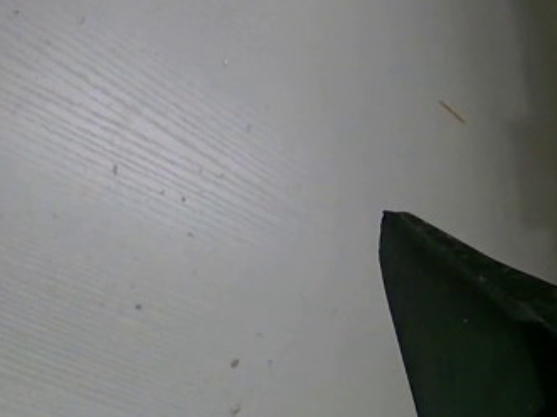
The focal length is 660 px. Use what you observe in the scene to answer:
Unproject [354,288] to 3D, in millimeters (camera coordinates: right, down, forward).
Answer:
(47, 51, 436)

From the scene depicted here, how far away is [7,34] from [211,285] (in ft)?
0.56

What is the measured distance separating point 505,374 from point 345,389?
1.145 feet

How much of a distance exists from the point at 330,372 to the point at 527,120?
0.895ft

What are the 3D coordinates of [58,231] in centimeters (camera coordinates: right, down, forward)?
(-10.9, 1.1, 31.9)

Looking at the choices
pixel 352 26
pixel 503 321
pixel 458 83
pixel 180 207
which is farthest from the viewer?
pixel 458 83

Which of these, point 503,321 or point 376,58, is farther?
point 376,58

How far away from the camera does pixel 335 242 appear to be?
427mm

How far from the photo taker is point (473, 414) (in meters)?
0.11

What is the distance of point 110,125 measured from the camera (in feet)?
1.10

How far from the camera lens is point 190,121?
36.4 centimetres

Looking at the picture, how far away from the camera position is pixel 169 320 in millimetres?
356

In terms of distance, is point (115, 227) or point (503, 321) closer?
point (503, 321)

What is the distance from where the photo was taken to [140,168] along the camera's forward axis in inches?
13.61

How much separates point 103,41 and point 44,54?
33mm

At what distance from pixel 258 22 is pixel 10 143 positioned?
0.17m

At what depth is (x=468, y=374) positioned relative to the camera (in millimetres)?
107

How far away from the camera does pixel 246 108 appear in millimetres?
387

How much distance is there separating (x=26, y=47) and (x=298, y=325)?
0.23 meters

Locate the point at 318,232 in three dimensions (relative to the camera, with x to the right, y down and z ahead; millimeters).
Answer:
(24, 15, 419)

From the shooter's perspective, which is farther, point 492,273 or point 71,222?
point 71,222

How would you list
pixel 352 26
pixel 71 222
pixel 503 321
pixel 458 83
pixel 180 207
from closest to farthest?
1. pixel 503 321
2. pixel 71 222
3. pixel 180 207
4. pixel 352 26
5. pixel 458 83

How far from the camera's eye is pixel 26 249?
0.31 m
